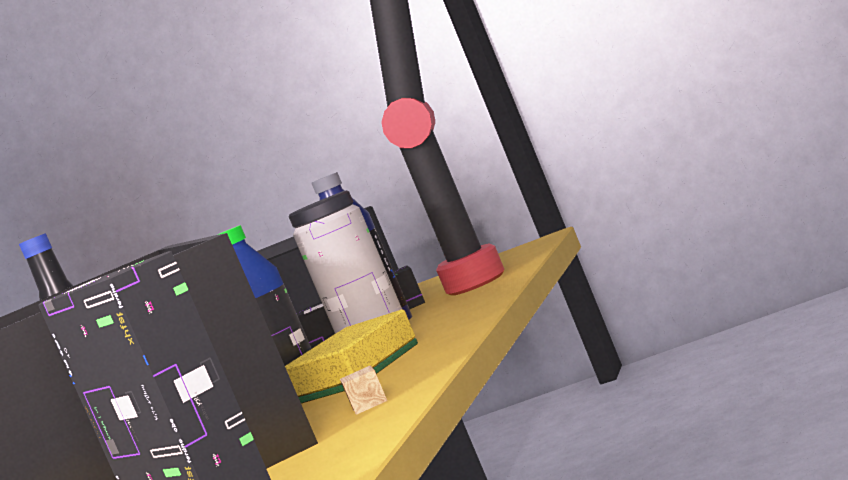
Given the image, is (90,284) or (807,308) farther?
(807,308)

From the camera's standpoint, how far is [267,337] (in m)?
0.972

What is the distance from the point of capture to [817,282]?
386.6 cm

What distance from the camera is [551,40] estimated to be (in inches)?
153.14

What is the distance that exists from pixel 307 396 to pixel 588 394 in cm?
277.9

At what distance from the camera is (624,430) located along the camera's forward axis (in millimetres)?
3376

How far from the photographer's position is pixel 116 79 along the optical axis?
4168 mm

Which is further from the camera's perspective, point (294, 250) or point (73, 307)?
point (294, 250)

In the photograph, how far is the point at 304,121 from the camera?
4075 mm

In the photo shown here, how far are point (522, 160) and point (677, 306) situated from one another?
0.650 metres

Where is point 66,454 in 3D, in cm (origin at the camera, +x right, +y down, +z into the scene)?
(-25.1, 15.0, 92.8)

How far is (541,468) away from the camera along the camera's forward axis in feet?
10.987

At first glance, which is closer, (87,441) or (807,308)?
(87,441)

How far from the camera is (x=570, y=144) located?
12.901 ft

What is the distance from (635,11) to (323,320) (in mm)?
2592

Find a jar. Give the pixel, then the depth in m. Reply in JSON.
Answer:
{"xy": [343, 261], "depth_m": 1.270}

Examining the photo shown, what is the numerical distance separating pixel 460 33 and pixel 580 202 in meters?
0.622

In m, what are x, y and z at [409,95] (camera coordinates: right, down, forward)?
(-0.015, -0.153, 1.406)
